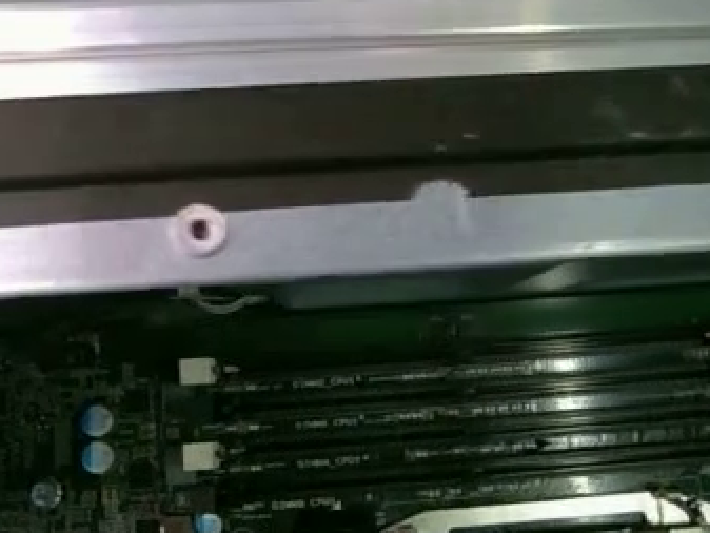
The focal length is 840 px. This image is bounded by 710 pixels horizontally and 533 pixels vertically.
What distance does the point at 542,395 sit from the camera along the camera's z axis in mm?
229

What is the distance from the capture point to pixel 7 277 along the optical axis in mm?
74

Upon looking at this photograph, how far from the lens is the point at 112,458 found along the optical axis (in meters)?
0.205

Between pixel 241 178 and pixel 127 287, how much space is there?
0.048 feet

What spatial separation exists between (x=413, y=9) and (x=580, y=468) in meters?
0.145

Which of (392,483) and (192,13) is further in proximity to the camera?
(192,13)

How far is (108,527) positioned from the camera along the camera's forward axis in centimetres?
21.1

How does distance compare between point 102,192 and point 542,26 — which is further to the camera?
point 542,26

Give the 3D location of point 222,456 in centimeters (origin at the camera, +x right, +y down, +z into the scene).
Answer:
(-3.3, 4.7, 20.8)

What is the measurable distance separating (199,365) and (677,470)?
5.09 inches

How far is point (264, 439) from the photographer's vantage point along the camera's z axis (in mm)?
217

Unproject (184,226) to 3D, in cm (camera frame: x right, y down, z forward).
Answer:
(-1.6, -0.4, 7.6)

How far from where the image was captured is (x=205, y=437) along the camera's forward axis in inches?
8.26

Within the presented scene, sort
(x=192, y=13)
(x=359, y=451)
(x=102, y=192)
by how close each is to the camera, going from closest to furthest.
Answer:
(x=102, y=192)
(x=359, y=451)
(x=192, y=13)

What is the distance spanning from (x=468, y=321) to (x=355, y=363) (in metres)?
0.033

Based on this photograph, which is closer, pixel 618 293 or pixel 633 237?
pixel 633 237

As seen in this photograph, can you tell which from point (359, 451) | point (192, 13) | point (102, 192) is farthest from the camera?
point (192, 13)

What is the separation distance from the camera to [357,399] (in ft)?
0.731

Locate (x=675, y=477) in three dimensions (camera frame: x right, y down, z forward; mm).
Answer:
(84, 55, 232)

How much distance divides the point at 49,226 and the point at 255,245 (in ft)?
0.062

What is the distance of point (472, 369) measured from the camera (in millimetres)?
228

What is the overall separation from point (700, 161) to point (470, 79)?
2.4 centimetres

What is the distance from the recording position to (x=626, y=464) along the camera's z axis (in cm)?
23.0
